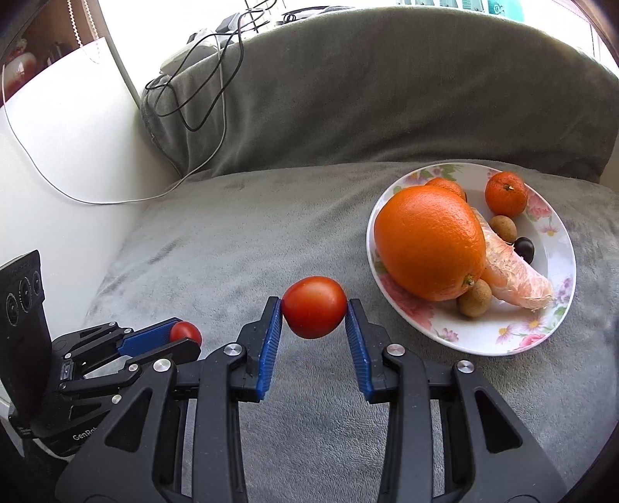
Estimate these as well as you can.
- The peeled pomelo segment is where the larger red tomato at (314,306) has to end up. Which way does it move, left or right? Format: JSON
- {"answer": "right"}
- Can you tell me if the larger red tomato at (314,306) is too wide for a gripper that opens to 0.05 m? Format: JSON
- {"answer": false}
